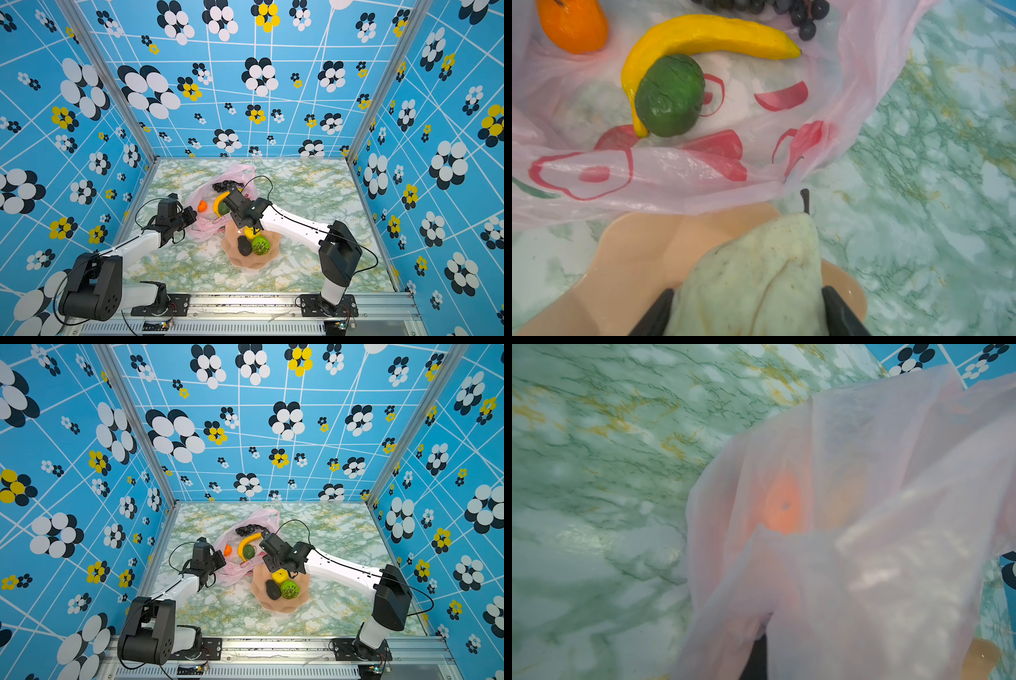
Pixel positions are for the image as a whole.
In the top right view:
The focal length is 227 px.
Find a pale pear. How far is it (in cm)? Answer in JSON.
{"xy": [753, 311], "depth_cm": 7.2}
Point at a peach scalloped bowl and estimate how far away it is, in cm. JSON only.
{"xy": [630, 254], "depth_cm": 16.6}
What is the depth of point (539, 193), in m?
0.143
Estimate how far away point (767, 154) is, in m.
0.245
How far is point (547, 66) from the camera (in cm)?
22.2
